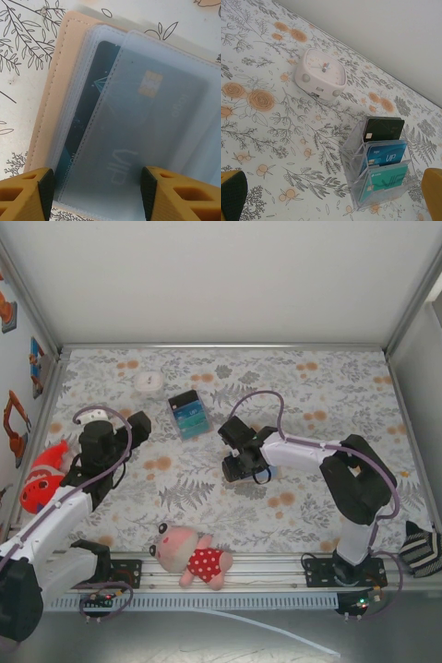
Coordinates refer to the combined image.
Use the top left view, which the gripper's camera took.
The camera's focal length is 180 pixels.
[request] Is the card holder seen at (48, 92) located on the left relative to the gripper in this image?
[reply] Yep.
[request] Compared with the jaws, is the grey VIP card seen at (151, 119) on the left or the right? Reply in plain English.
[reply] The side of the gripper that the grey VIP card seen at (151, 119) is on is the right.
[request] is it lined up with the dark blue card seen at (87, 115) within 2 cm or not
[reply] Nope.
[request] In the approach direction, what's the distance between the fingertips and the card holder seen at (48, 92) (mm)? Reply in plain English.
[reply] Only counting the approach direction, the card holder seen at (48, 92) is forward of the fingertip plane by 18 mm.
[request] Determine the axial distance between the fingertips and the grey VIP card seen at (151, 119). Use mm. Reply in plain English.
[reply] Looking down the gripper's axis, the fingertips are behind the grey VIP card seen at (151, 119) by 7 mm.
